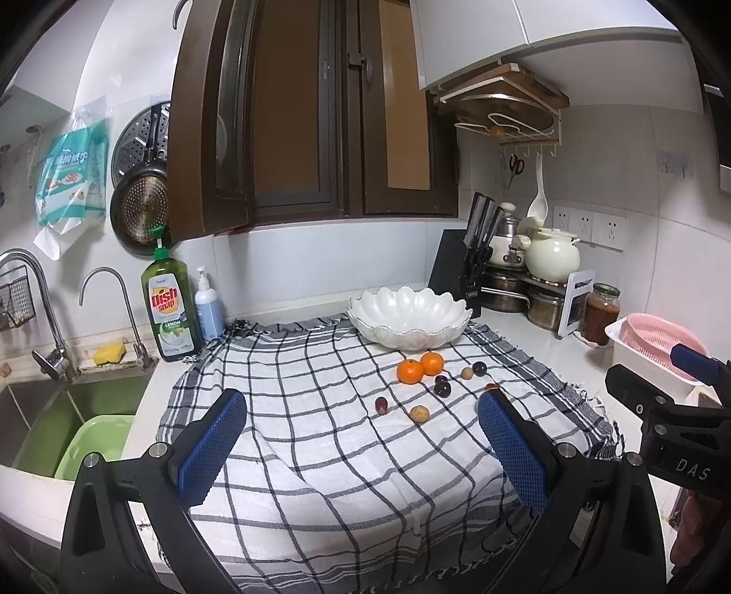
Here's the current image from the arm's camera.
how far away is the surface at (161, 220) from the camera in this shot Answer: 48.5 cm
how far away is the surface at (367, 413) from the camera in this shot Answer: 40.7 cm
how far away is the surface at (545, 355) from the camera in this shot Answer: 53.0 cm
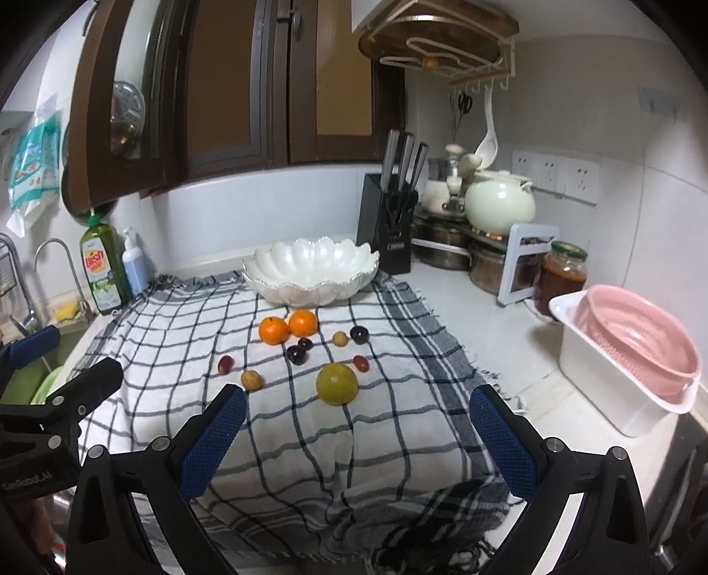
how far away is the surface at (296, 534) from the camera in this shot Answer: 17.6 cm
how far away is the surface at (566, 170) from the camera in this shot Answer: 42.3 cm
how far away is the surface at (411, 289) from the camera in this shot Answer: 56.0 cm
